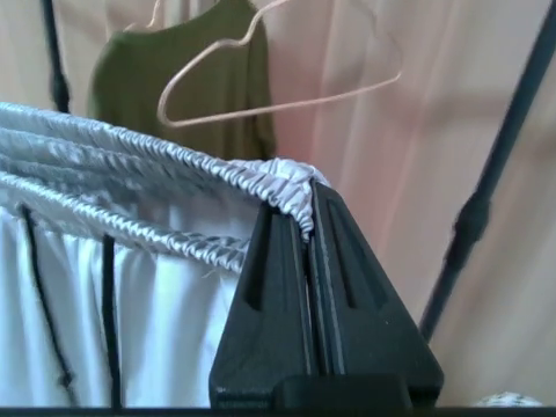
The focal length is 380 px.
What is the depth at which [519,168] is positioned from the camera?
635 mm

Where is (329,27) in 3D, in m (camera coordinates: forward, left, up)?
(0.636, -0.087, 0.305)

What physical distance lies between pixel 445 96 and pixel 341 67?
0.594 feet

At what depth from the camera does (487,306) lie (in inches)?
30.17

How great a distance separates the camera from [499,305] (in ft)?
2.48

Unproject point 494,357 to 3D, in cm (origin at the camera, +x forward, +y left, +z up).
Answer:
(81.1, -46.6, -32.1)

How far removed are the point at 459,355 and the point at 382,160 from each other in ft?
1.59

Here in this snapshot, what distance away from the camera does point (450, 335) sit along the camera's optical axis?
830 mm

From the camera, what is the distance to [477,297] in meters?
0.76

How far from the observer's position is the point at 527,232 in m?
0.68

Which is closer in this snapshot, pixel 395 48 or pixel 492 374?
pixel 395 48

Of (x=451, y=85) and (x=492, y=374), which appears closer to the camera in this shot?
(x=451, y=85)

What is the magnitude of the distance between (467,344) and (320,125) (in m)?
0.57

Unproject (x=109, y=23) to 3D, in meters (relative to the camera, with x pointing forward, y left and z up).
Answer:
(0.750, 0.338, 0.371)

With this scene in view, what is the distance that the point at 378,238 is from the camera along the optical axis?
783mm

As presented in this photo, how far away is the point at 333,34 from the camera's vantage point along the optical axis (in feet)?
2.10

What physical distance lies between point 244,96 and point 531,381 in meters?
0.84

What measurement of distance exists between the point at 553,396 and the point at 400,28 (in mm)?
814

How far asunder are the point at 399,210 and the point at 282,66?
0.35m

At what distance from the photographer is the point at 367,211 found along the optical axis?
76.5 centimetres
